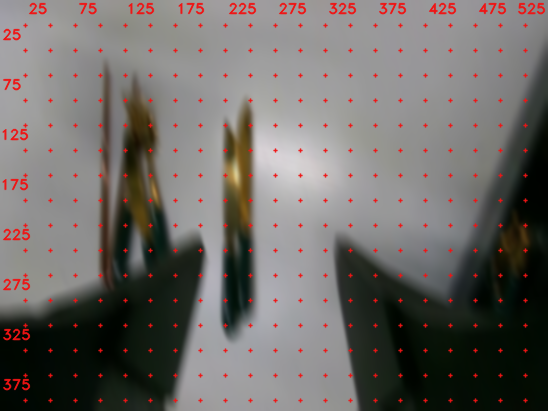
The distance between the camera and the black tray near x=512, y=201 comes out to 23.7cm.
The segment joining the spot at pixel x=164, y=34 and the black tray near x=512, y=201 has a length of 33.6cm.
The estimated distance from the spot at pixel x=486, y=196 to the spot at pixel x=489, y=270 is 5.5cm.
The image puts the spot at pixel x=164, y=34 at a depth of 32.7cm.
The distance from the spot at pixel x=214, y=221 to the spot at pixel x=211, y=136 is 8.0cm.
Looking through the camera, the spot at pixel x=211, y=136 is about 31.7cm away.
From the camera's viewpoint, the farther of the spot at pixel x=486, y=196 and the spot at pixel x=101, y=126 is the spot at pixel x=101, y=126.
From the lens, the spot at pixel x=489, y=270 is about 24.3cm away.
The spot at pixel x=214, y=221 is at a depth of 32.0cm.
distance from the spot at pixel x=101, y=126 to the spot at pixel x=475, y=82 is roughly 35.3cm
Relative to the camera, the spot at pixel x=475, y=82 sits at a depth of 25.1cm.
